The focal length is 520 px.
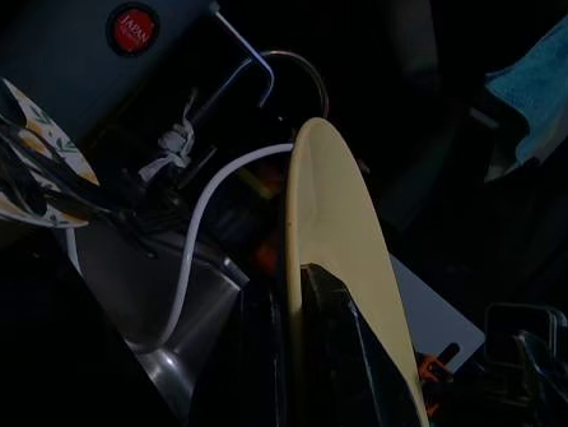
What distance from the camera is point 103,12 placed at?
393mm

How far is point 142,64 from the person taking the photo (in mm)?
437

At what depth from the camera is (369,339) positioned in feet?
0.274

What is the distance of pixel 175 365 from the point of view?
0.783 metres

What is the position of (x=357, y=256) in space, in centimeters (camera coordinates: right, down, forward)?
(3.1, 1.8, 22.3)

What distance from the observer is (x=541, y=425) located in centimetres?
27.4

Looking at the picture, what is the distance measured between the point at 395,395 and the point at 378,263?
166 mm

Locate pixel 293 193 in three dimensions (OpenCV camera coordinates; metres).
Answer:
(0.002, -0.004, 0.112)

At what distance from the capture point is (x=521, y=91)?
680 mm

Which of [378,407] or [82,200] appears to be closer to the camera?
[378,407]

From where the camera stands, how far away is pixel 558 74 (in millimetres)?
681

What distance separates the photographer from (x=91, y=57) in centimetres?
40.4

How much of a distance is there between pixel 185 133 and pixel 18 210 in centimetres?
43.7

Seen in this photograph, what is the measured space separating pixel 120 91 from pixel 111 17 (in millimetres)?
68

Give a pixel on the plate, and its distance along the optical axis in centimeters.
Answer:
[335,216], 20.8 centimeters

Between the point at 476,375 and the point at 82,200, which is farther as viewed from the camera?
the point at 476,375

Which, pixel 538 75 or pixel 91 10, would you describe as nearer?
pixel 91 10
